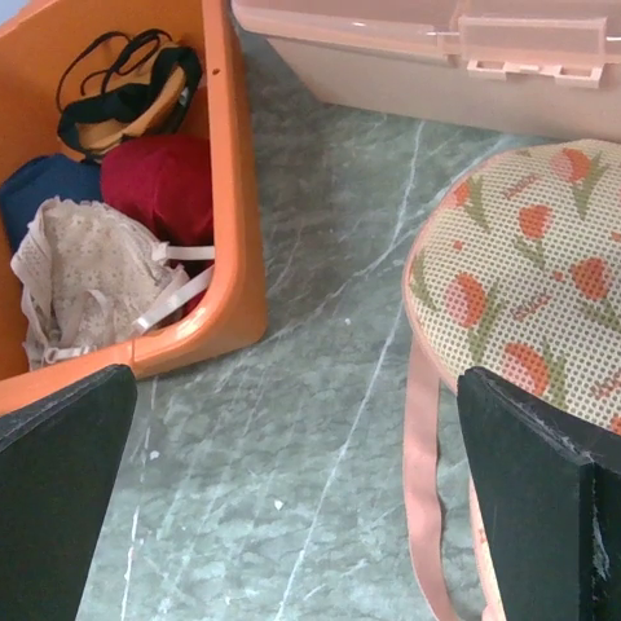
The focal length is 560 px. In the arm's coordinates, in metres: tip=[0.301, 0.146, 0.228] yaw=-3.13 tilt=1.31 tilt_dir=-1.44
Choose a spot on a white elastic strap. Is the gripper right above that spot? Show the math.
White elastic strap: pixel (194, 287)
Where the gripper would land: (465, 473)
Error right in the image ≈ -0.123 m
Error up in the image ≈ 0.098 m
Image right, in the arm's axes = (cos(yaw), sin(yaw)) = (cos(-3.13), sin(-3.13)) = (-1.000, -0.012)
Image up, in the arm's axes = (-sin(yaw), cos(yaw)) = (0.012, -1.000)
Move = error right × image right + error up × image up = -0.123 × (-1.000, -0.012) + 0.098 × (0.012, -1.000) = (0.124, -0.097) m
New position = tip + move = (0.301, 0.146) + (0.124, -0.097) = (0.425, 0.049) m
Length of the move = √(0.124² + (-0.097)²) = 0.157 m
Lined up (within 0.02 m)? 0.157 ≥ 0.02, so no
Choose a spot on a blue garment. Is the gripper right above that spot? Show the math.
Blue garment: pixel (53, 175)
Where the gripper would land: (465, 473)
Error right in the image ≈ -0.310 m
Error up in the image ≈ 0.257 m
Image right, in the arm's axes = (cos(yaw), sin(yaw)) = (cos(-3.13), sin(-3.13)) = (-1.000, -0.012)
Image up, in the arm's axes = (-sin(yaw), cos(yaw)) = (0.012, -1.000)
Move = error right × image right + error up × image up = -0.310 × (-1.000, -0.012) + 0.257 × (0.012, -1.000) = (0.313, -0.253) m
New position = tip + move = (0.301, 0.146) + (0.313, -0.253) = (0.614, -0.107) m
Length of the move = √(0.313² + (-0.253)²) = 0.402 m
Lined up (within 0.02 m)? 0.402 ≥ 0.02, so no
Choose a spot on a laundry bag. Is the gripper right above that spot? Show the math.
Laundry bag: pixel (586, 283)
Where the gripper would land: (465, 473)
Error right in the image ≈ 0.082 m
Error up in the image ≈ 0.084 m
Image right, in the arm's axes = (cos(yaw), sin(yaw)) = (cos(-3.13), sin(-3.13)) = (-1.000, -0.012)
Image up, in the arm's axes = (-sin(yaw), cos(yaw)) = (0.012, -1.000)
Move = error right × image right + error up × image up = 0.082 × (-1.000, -0.012) + 0.084 × (0.012, -1.000) = (-0.081, -0.085) m
New position = tip + move = (0.301, 0.146) + (-0.081, -0.085) = (0.220, 0.061) m
Length of the move = √((-0.081)² + (-0.085)²) = 0.117 m
Lined up (within 0.02 m)? 0.117 ≥ 0.02, so no
